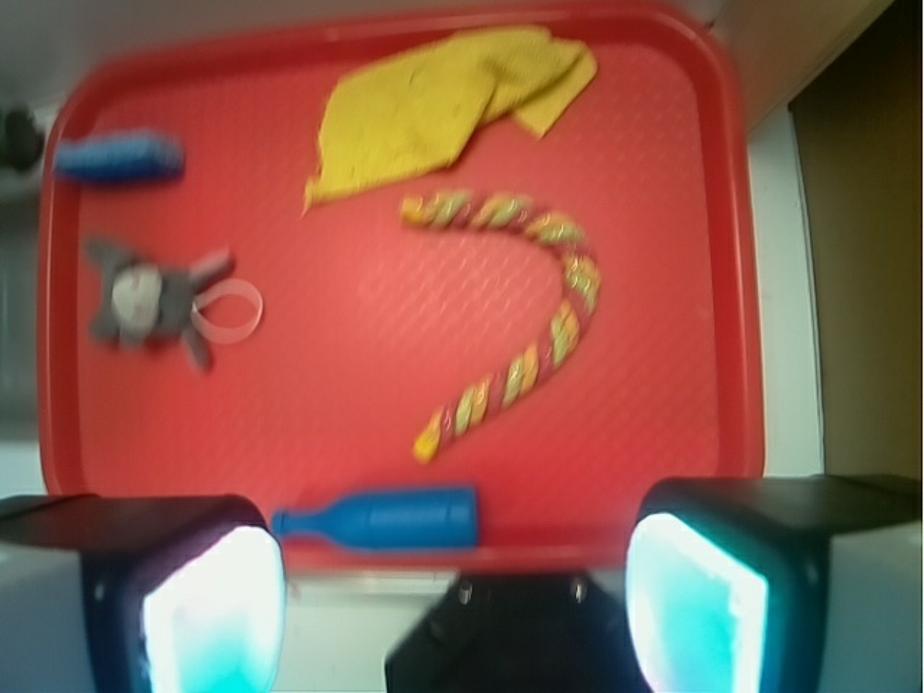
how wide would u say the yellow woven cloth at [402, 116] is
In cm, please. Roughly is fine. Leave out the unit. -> 6
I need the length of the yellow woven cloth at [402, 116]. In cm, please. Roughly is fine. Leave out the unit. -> 16
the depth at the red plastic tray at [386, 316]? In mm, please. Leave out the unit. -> 267
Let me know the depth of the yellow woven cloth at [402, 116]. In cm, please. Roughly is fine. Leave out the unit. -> 26
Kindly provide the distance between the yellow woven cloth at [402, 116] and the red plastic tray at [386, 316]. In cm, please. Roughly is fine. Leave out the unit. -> 11
